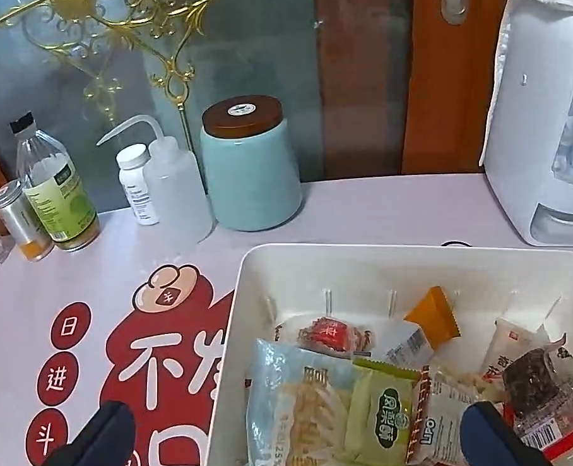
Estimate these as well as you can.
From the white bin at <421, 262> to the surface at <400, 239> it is 5 inches.
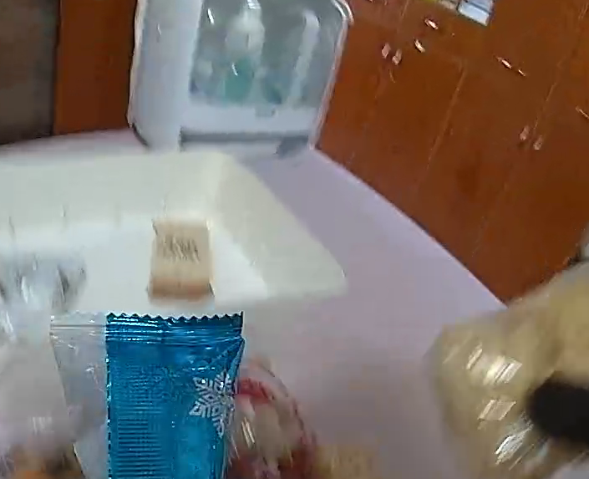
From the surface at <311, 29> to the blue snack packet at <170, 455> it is 26 inches.
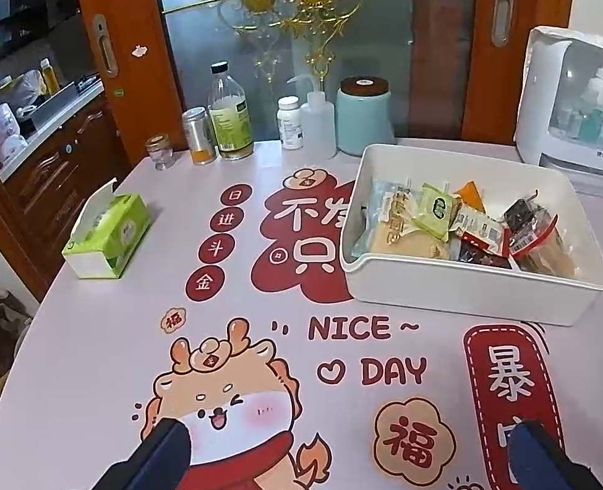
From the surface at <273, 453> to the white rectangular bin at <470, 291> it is 10 inches.
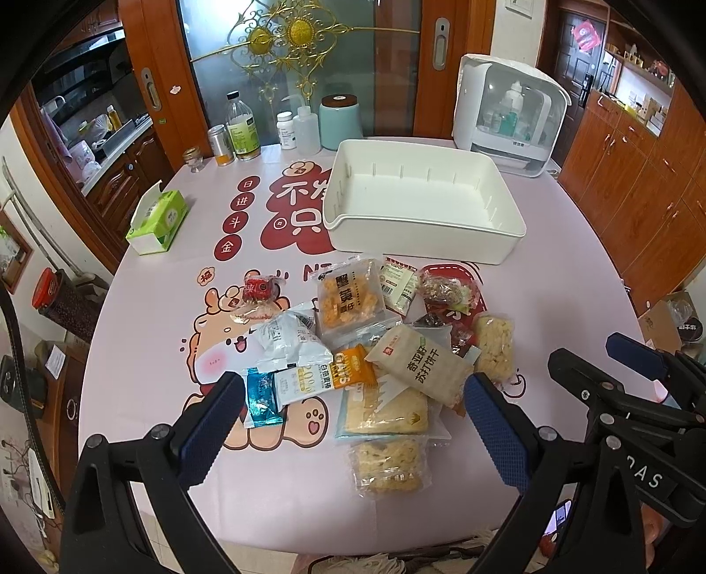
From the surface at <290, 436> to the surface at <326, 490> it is 3 inches.
